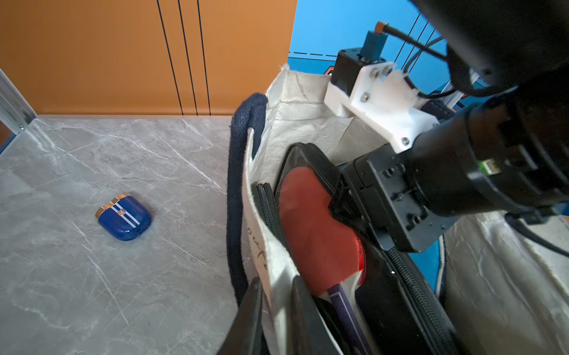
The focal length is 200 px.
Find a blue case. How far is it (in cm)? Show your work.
Position in the image: (123, 216)
Opposite edges: (108, 203), (142, 233)
Apparent span = √((142 - 108)² + (233 - 203)²) = 45 px
Real span ≈ 6.8 cm
Distance from the camera = focal length × real span / apparent span = 200 × 6.8 / 45 = 30.2 cm
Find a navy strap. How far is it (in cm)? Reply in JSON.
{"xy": [249, 114], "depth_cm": 14.3}
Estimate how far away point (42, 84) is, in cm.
43.0
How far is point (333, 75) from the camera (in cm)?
18.5
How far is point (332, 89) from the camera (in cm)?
19.3
